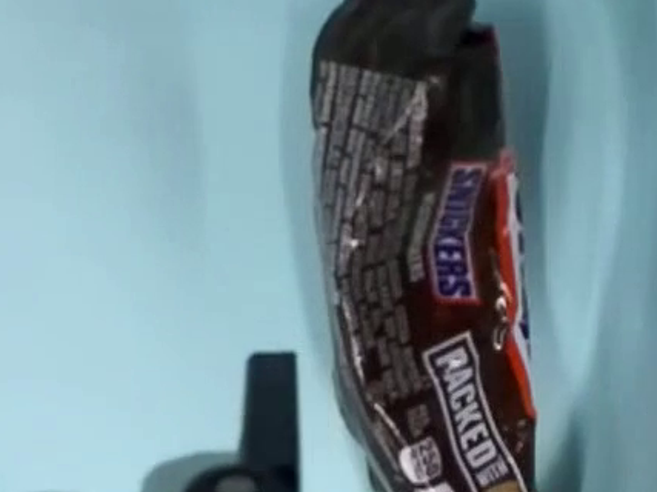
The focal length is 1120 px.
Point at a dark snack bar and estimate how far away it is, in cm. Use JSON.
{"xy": [411, 156], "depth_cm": 17.3}
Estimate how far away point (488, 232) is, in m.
0.185
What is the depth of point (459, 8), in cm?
16.9
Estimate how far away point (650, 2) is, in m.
0.184
